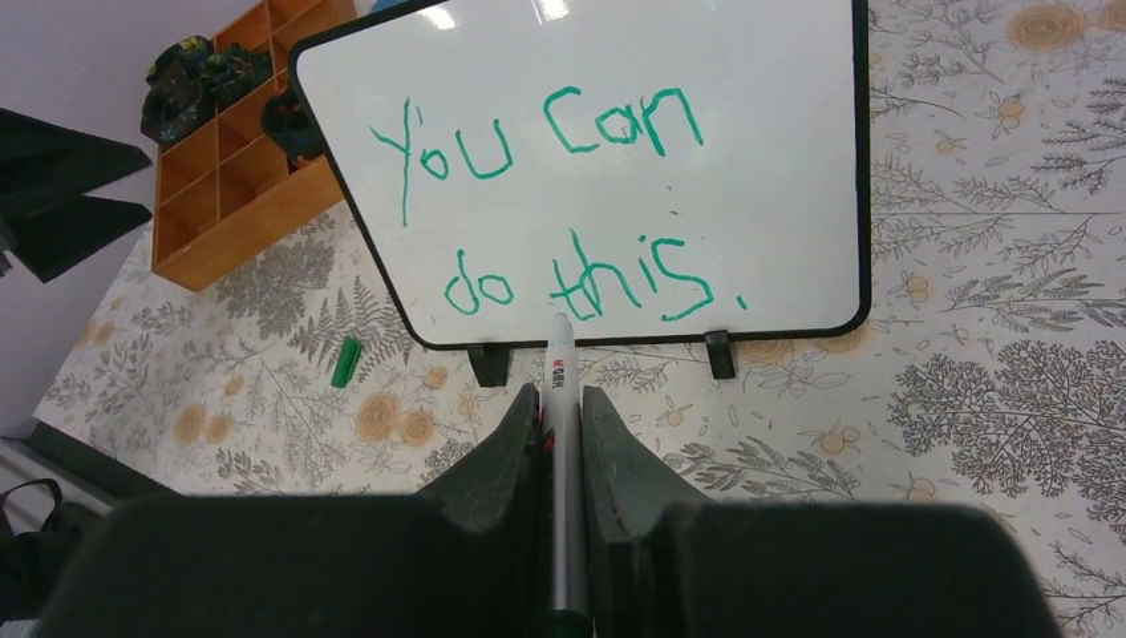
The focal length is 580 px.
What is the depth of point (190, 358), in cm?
55.7
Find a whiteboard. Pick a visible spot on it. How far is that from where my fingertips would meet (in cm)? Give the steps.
Where the fingertips would meet: at (565, 396), depth ≈ 14.9 cm
Whiteboard: at (596, 152), depth ≈ 29.5 cm
Forward = object depth - fingertip depth = 29.5 - 14.9 = 14.6 cm
Right of the fingertips ≈ 1.5 cm
Down from the fingertips ≈ -10.8 cm
Total distance = sqrt(forward^2 + right^2 + down^2) = sqrt(14.6^2 + 1.5^2 + (-10.8)^2) = 18.2 cm
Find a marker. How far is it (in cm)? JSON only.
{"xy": [564, 585], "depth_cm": 8.6}
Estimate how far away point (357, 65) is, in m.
0.312
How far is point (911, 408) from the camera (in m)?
0.307
